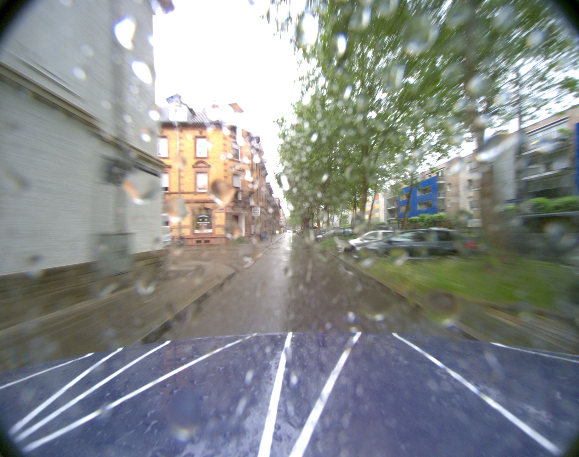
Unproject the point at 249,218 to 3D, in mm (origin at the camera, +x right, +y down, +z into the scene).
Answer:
(-4327, -1325, 21190)

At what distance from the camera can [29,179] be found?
3284mm

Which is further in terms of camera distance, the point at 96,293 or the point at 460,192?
the point at 460,192

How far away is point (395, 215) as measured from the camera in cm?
5342

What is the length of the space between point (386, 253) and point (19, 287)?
9128 millimetres

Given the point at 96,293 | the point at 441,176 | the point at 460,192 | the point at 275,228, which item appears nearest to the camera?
the point at 96,293

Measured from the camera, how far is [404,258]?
754 centimetres

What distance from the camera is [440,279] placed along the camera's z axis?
19.0 feet

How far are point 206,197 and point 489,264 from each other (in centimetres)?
1952

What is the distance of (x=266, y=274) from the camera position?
7739 millimetres

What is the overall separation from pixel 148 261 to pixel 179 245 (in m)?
13.8

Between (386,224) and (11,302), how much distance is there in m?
60.4

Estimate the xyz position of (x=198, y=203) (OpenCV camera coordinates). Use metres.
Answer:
(-8.59, -2.57, 18.95)

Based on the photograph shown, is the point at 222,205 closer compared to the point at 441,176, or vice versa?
the point at 222,205

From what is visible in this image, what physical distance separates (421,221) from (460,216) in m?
5.40

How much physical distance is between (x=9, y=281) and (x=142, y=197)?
3651 mm

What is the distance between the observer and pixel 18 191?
10.4 ft

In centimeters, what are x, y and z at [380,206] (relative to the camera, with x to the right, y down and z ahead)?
(2768, -750, 6260)

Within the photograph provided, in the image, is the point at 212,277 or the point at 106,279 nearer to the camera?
the point at 106,279

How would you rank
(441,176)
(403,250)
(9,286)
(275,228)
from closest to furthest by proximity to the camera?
(9,286), (403,250), (441,176), (275,228)

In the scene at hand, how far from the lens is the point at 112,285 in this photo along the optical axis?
15.1 ft

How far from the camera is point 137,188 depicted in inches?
236

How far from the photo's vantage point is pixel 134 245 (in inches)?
231
